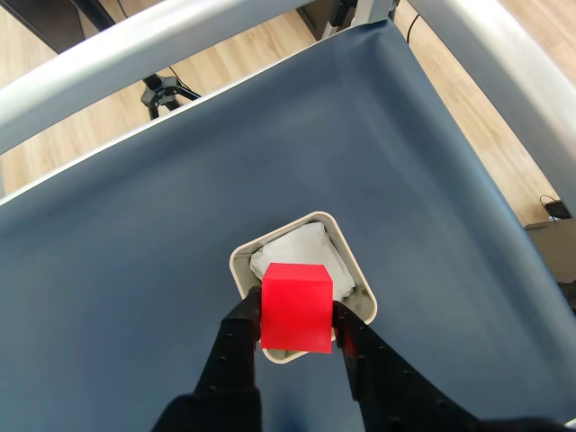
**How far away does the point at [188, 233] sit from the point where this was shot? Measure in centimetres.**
21 centimetres

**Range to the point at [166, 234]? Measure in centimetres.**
21 centimetres

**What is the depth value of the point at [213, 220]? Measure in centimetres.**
21 centimetres

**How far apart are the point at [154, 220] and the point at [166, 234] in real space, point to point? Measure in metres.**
0.02 metres

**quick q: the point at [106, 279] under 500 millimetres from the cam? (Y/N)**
Y

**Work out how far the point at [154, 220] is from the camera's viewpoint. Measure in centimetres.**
22 centimetres

